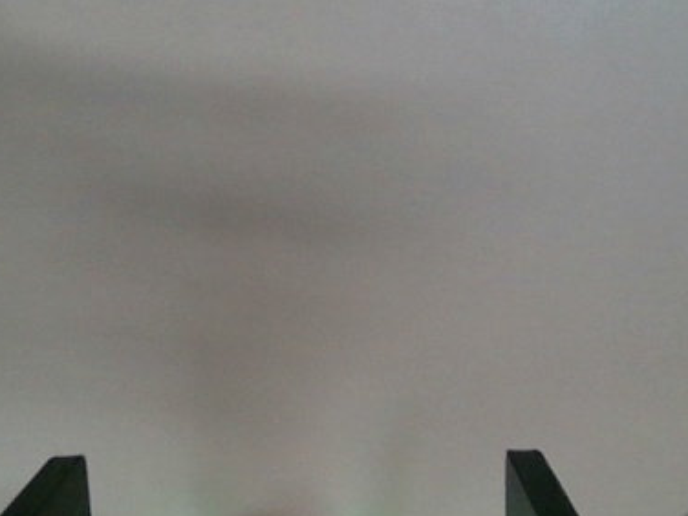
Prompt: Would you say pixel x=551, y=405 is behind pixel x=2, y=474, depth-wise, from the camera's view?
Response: nope

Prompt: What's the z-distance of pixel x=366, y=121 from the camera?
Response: 59.2 centimetres

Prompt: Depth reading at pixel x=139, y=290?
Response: 67.1 centimetres

